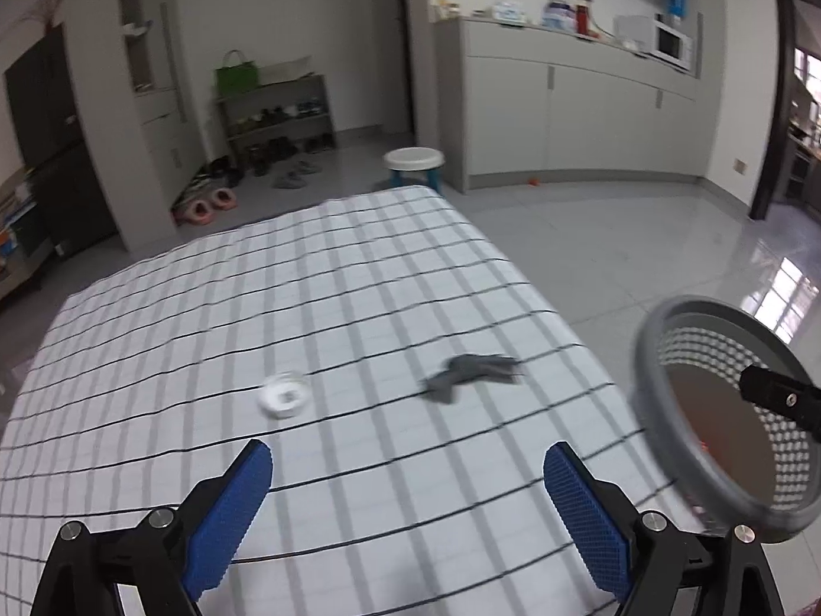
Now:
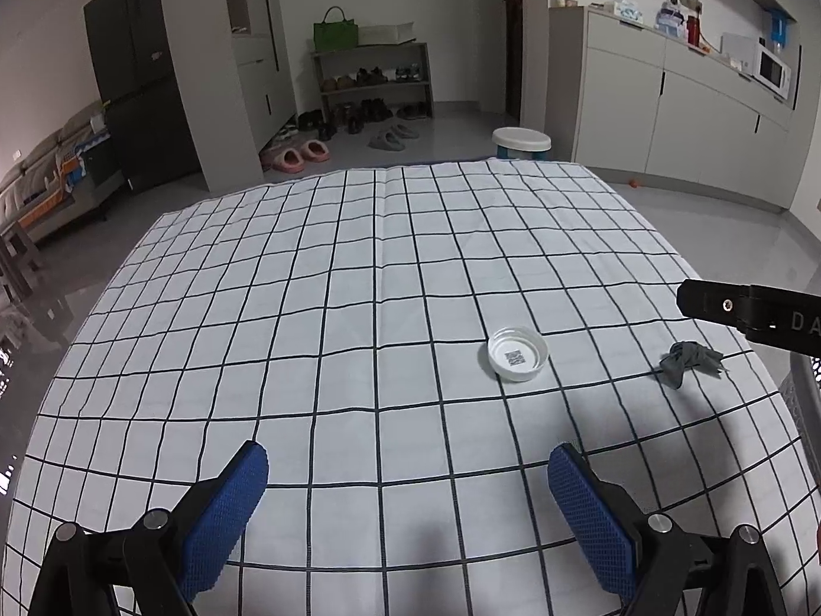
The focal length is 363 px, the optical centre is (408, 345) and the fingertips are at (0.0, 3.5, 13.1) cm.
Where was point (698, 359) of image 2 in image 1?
[479, 370]
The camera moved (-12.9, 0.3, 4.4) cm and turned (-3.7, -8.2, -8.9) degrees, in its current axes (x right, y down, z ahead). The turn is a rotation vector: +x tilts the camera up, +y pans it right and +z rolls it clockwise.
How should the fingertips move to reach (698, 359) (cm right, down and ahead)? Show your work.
In image 1: (479, 370)
Lens distortion: too large to triangulate
Depth by eye ≈ 20.4 cm
Right of the camera ≈ 21.4 cm
Down from the camera ≈ 1.1 cm
Offset = (right, down, depth) − fingertips = (21.4, 1.1, 20.4) − (0.0, 3.5, 13.1) = (21.4, -2.4, 7.3) cm
Would the fingertips close on that exact spot? no
